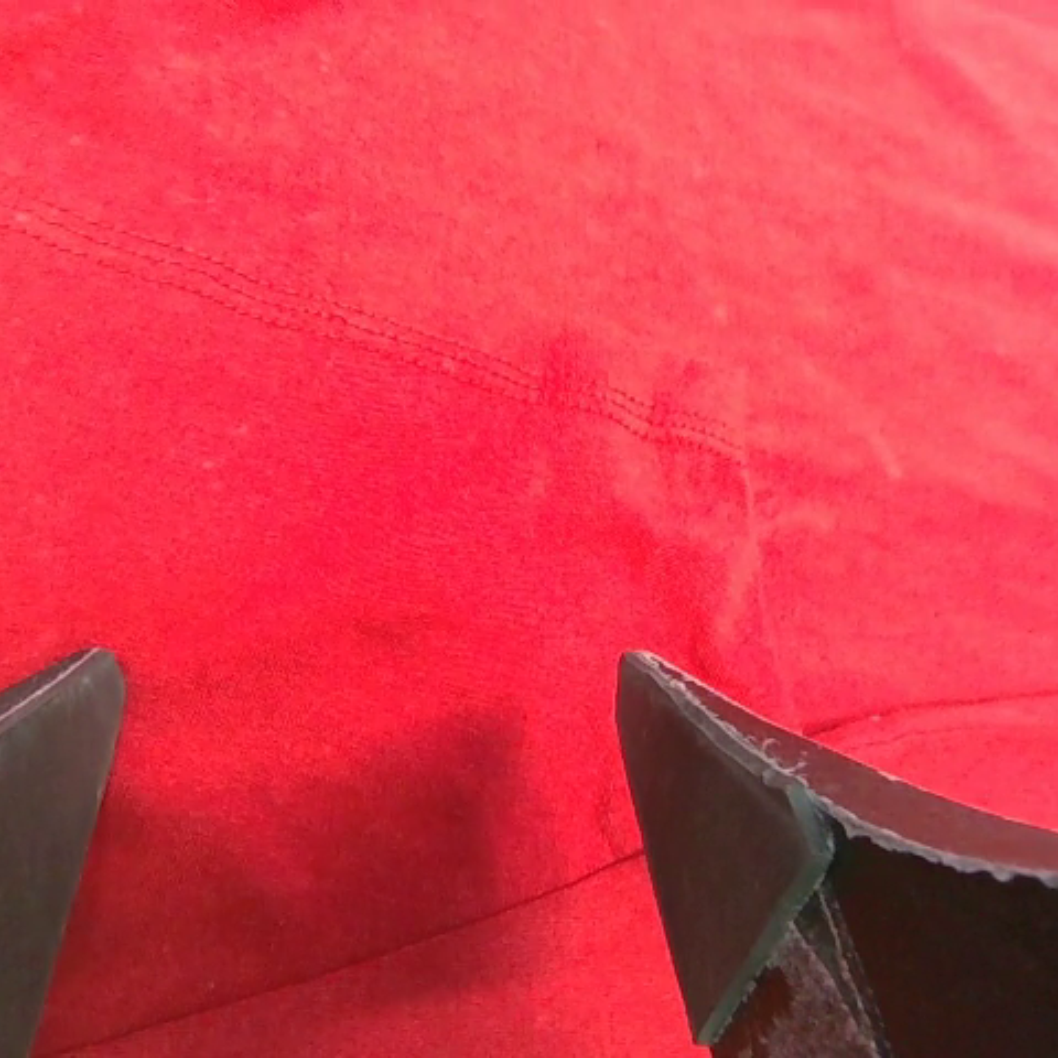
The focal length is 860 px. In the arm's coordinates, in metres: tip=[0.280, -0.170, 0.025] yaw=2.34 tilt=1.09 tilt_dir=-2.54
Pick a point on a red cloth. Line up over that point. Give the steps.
Red cloth: at (375, 364)
Going straight down, the gripper lands at: (347, 681)
Error right in the image: about 0.005 m
Error up in the image: about 0.062 m
Image right, in the arm's axes = (cos(yaw), sin(yaw)) = (cos(2.34), sin(2.34)) = (-0.696, 0.718)
Image up, in the arm's axes = (-sin(yaw), cos(yaw)) = (-0.718, -0.696)
Move = error right * image right + error up * image up = 0.005 * (-0.696, 0.718) + 0.062 * (-0.718, -0.696) = (-0.048, -0.040) m
Goal = tip + move = (0.280, -0.170) + (-0.048, -0.040) = (0.232, -0.210) m
Distance to move = sqrt((-0.048)^2 + (-0.040)^2) = 0.062 m
Lined up to begin with (within 0.02 m)? 0.062 >= 0.02, so no
